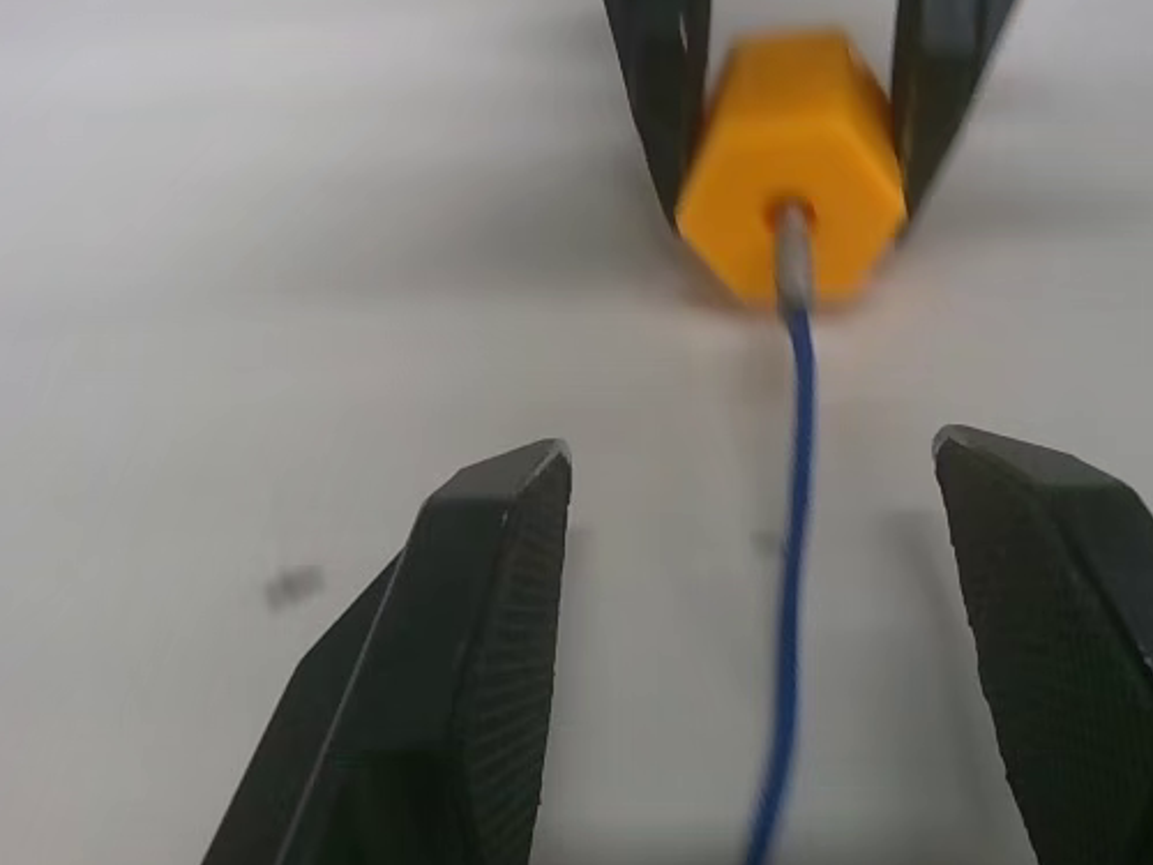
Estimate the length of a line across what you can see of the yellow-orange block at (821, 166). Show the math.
Physical size ~ 2.8 cm
Edges: (693, 171), (898, 164)
Size in pixels = sqrt((898 - 693)**2 + (171 - 164)**2) = 205 px
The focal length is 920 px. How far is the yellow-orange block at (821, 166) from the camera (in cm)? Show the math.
Depth = focal length * physical size / size in pixels = 920 * 2.8 / 205 = 12.6 cm
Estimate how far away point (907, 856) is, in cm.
8.4
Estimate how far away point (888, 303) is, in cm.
13.7
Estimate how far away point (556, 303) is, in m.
0.14
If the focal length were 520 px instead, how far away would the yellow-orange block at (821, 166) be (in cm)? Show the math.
Depth = focal length * physical size / size in pixels = 520 * 2.8 / 205 = 7.1 cm
